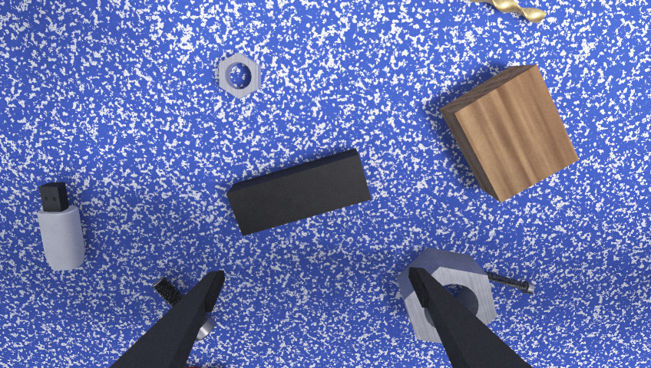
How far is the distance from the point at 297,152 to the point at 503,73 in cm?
9.5

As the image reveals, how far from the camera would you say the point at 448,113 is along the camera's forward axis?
15.9 centimetres

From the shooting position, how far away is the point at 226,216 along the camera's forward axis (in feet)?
0.600

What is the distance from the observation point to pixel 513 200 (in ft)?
0.597

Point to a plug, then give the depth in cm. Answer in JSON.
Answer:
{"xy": [60, 228], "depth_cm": 17.1}

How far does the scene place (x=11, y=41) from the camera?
0.160 meters

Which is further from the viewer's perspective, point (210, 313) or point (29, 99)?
point (210, 313)

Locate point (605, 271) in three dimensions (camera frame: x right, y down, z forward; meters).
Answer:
(0.142, 0.044, 0.193)

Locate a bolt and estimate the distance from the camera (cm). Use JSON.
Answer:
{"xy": [174, 297], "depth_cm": 18.5}

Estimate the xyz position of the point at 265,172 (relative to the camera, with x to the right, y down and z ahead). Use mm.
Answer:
(-28, -6, 177)

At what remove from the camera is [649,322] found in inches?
7.93

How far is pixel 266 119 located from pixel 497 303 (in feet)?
0.490

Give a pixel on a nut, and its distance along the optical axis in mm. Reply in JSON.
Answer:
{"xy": [447, 274], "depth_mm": 170}

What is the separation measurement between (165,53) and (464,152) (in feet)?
0.451

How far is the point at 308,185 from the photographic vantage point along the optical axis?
0.163 m

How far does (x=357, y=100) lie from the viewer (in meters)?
0.169

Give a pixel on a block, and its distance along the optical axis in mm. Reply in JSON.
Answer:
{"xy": [299, 192], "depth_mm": 163}

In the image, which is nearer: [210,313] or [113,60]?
[113,60]

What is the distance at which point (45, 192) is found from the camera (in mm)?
168

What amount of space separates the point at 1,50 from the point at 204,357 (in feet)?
0.565

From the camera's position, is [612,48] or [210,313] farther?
[210,313]
